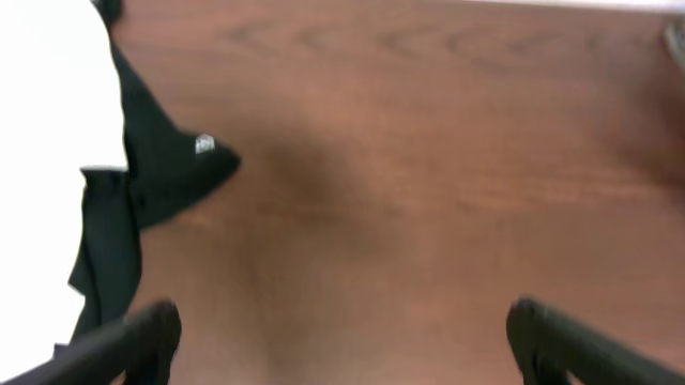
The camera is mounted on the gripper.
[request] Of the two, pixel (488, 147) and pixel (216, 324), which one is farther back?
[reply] Pixel (488, 147)
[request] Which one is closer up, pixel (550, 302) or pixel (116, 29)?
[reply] Pixel (550, 302)
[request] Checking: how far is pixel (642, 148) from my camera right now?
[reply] 18.1 in
